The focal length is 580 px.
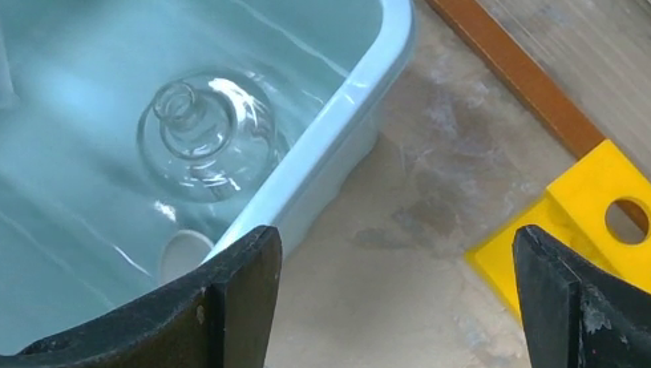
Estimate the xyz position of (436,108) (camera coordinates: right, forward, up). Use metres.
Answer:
(0.071, 0.361, 0.048)

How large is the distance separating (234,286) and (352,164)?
0.244 m

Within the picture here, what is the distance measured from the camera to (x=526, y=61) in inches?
13.31

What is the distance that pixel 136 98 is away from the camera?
39.5 centimetres

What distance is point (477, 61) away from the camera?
1.194 feet

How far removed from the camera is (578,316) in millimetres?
92

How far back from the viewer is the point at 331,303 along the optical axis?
34.3 centimetres

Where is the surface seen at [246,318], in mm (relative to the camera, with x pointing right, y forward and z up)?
(-15, 119, -27)

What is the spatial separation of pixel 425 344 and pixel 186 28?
259mm

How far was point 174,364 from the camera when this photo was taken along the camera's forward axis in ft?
0.277

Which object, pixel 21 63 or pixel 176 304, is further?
pixel 21 63

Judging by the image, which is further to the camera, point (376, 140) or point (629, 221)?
point (376, 140)

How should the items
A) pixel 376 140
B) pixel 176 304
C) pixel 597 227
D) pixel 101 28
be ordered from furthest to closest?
pixel 101 28 → pixel 376 140 → pixel 597 227 → pixel 176 304

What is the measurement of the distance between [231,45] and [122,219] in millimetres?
131

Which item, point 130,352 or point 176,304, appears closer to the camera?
point 130,352

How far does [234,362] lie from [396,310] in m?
0.235

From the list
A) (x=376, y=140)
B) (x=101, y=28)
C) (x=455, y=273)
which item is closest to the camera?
(x=455, y=273)

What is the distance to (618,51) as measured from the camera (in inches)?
13.45

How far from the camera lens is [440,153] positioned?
0.353 m

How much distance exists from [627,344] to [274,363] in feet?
0.949

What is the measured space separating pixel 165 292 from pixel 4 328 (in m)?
0.177

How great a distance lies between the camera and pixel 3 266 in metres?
0.305

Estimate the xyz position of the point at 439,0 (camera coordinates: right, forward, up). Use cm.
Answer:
(7.3, 36.0, 11.8)
